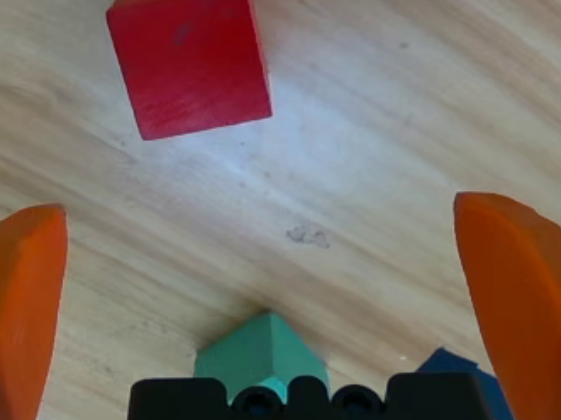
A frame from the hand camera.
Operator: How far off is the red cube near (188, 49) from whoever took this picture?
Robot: The range from the camera to the red cube near (188, 49) is 7.2 inches.
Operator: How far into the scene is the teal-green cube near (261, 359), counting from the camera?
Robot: Seen from the camera, the teal-green cube near (261, 359) lies at a depth of 9.9 inches.
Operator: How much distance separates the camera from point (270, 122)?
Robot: Point (270, 122) has a depth from the camera of 9.4 inches.
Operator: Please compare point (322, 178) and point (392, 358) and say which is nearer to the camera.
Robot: Between point (322, 178) and point (392, 358), the one that comes first in depth is point (322, 178).
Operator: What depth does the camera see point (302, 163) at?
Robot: Point (302, 163) has a depth from the camera of 9.7 inches.
